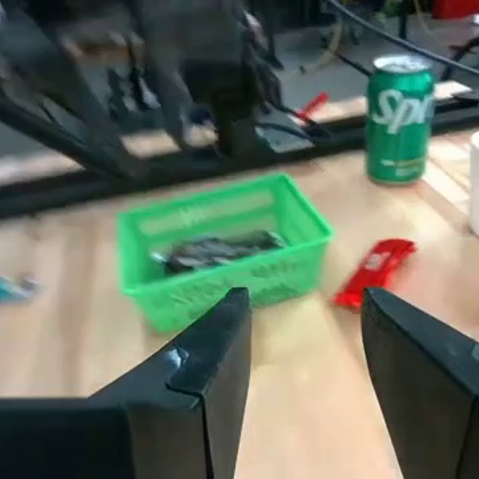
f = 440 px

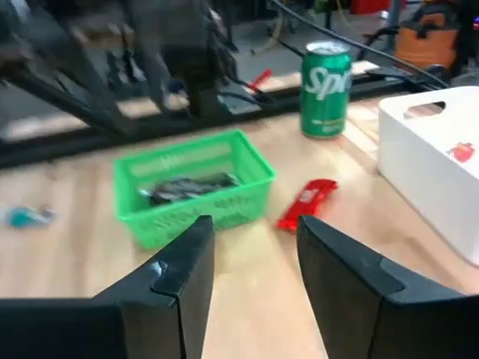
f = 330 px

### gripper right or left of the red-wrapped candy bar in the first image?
left

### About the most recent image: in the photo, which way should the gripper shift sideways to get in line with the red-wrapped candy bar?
right

